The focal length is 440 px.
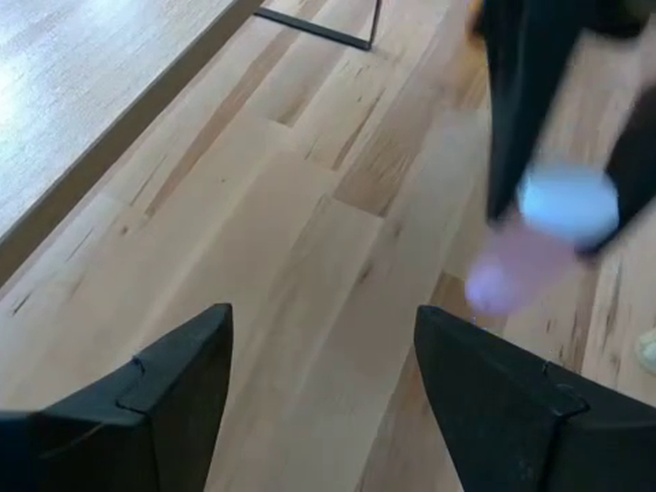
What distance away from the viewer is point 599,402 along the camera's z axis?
6.5 cm

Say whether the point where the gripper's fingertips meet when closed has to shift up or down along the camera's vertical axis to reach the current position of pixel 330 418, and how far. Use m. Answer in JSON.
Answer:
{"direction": "down", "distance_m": 0.069}

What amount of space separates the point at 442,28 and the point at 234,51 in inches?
7.21

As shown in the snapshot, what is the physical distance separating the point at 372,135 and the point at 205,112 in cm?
12.6

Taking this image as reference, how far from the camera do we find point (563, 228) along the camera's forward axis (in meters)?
0.145

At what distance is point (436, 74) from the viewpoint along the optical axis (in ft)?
1.199

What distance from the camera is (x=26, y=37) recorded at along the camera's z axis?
0.141 m

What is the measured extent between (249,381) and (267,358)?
0.016 meters

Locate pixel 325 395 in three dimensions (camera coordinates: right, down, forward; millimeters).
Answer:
(-2, 79, 234)

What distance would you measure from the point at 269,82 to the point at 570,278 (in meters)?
0.253

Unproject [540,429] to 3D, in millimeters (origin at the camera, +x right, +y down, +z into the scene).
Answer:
(30, 26, 65)

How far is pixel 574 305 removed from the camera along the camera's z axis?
271 millimetres

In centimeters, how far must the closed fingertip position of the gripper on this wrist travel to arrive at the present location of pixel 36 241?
8.2

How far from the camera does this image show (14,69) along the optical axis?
13.3 centimetres

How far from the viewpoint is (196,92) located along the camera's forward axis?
33.8cm

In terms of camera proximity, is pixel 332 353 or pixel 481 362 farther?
pixel 332 353

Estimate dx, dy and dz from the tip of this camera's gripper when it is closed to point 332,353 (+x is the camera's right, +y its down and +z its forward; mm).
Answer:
(1, 39, 136)

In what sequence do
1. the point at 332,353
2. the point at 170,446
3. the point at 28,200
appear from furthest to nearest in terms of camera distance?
the point at 332,353 > the point at 28,200 > the point at 170,446

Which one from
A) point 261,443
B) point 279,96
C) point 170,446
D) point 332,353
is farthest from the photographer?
point 279,96

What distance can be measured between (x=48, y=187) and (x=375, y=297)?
7.42 inches

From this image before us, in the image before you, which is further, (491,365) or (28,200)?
(28,200)

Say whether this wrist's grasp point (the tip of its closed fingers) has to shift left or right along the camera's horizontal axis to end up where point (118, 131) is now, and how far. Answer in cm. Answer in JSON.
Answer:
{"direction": "left", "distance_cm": 6.4}

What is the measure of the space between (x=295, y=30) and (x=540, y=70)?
0.296m

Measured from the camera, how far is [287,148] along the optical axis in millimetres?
316

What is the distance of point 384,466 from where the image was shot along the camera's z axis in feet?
0.721

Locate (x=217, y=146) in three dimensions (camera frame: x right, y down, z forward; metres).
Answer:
(-0.079, -0.071, 0.313)

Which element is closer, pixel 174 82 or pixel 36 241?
pixel 36 241
